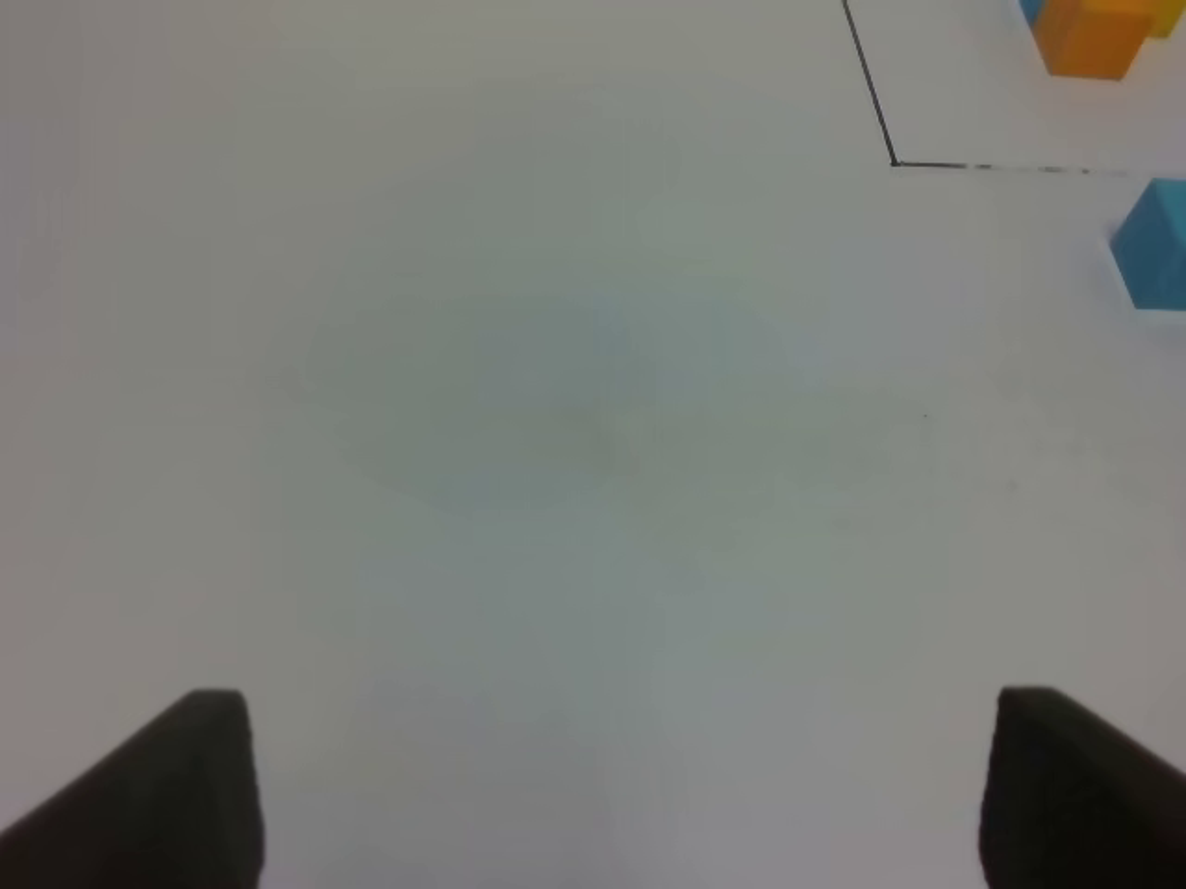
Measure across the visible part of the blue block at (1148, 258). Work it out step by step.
Real span: about 5.1 cm
Endpoints: (1148, 186), (1148, 308)
Span in pixels = 308 - 186 = 122 px
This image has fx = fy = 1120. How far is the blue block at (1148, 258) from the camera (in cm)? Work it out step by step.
Distance = focal length * real span / span in pixels = 1120 * 5.1 / 122 = 46.8 cm
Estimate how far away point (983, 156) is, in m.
0.525
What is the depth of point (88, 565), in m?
0.367
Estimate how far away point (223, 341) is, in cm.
42.1
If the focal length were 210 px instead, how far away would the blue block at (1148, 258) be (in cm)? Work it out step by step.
Distance = focal length * real span / span in pixels = 210 * 5.1 / 122 = 8.8 cm
